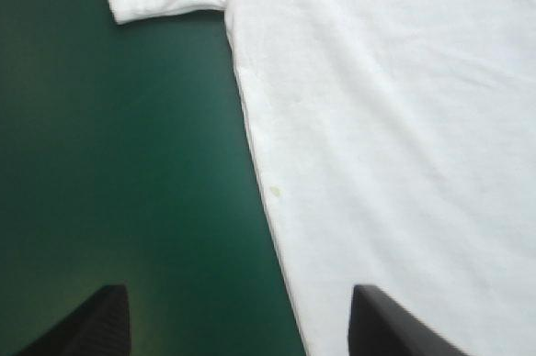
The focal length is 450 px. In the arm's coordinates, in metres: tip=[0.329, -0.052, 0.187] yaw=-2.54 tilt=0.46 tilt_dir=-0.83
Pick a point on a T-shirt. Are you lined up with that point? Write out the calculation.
T-shirt: pixel (407, 156)
Spot straight below the gripper: (257, 279)
Gap right in the image ≈ 0.076 m
Gap up in the image ≈ 0.058 m
Image right, in the arm's axes = (cos(yaw), sin(yaw)) = (cos(-2.54), sin(-2.54)) = (-0.824, -0.566)
Image up, in the arm's axes = (-sin(yaw), cos(yaw)) = (0.566, -0.824)
Move = gap right · image right + gap up · image up = 0.076 · (-0.824, -0.566) + 0.058 · (0.566, -0.824) = (-0.030, -0.091) m
New position = tip + move = (0.329, -0.052) + (-0.030, -0.091) = (0.299, -0.143) m
Distance to move = √((-0.030)² + (-0.091)²) = 0.096 m
Lined up (within 0.02 m)? 0.096 ≥ 0.02, so no
